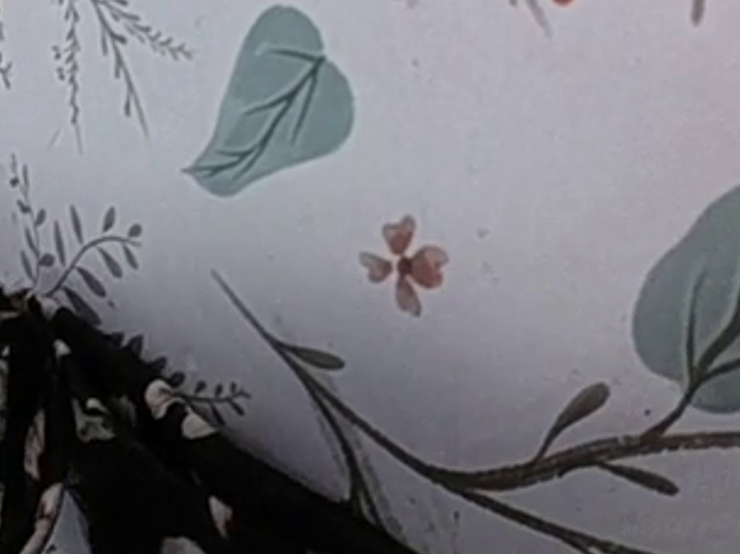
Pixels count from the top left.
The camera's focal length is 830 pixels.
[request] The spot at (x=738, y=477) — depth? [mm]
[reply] 69 millimetres
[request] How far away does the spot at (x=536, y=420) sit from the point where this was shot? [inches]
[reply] 3 inches
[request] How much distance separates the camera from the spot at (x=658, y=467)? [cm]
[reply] 7 centimetres
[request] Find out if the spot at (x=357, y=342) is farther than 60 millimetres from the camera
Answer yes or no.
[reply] yes
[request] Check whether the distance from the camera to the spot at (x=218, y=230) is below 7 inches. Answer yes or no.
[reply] yes
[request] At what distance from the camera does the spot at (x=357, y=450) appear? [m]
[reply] 0.10 metres
